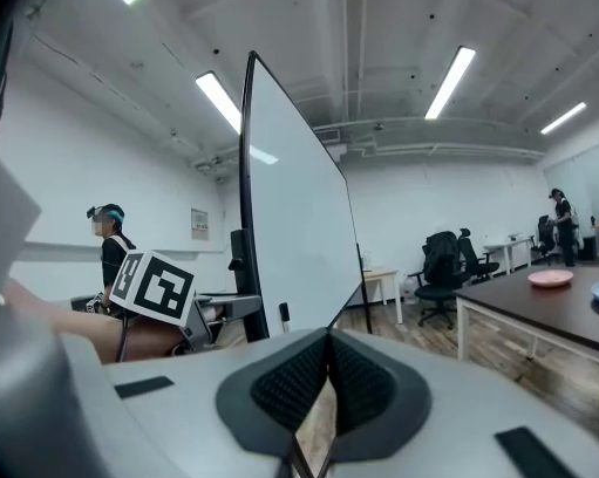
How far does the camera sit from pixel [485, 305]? I'd say 55.5 cm.
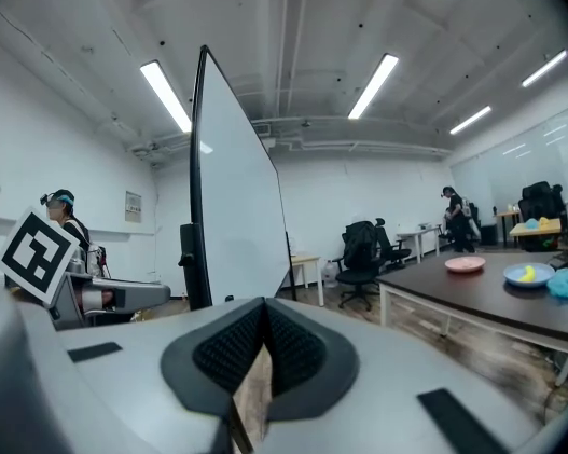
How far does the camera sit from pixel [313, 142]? I'd say 286.7 cm.
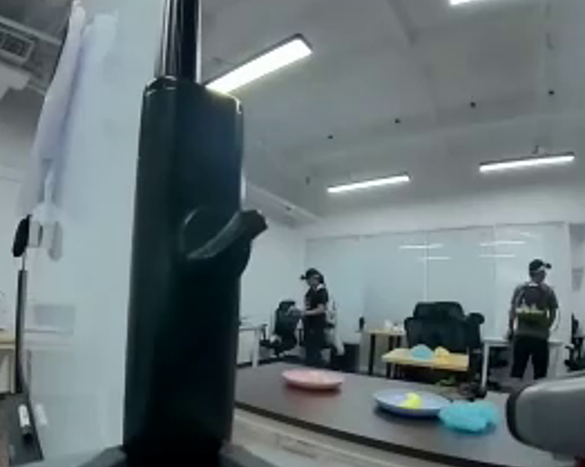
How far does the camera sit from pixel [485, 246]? I'd say 537.9 cm.
